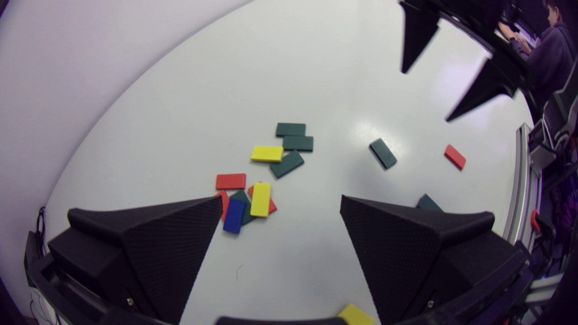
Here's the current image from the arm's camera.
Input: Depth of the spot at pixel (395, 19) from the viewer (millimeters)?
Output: About 423mm
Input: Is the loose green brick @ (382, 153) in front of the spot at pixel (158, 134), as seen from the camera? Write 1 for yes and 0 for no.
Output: 1
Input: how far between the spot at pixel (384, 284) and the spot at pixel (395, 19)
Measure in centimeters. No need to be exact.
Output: About 63cm
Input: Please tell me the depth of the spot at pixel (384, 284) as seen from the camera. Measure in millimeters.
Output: About 67mm
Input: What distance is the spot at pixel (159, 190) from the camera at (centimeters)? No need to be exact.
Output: About 28cm
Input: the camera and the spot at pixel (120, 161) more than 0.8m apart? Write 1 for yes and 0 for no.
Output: 0
